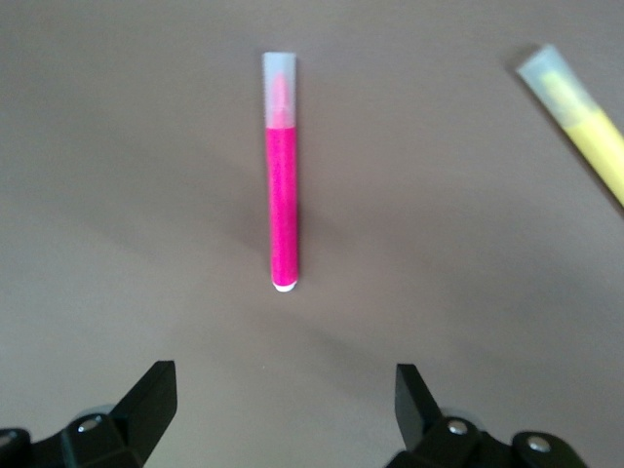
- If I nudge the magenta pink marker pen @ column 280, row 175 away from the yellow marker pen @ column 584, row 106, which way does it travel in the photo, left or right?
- left
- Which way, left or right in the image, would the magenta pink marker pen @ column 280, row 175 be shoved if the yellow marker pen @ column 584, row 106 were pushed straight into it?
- left
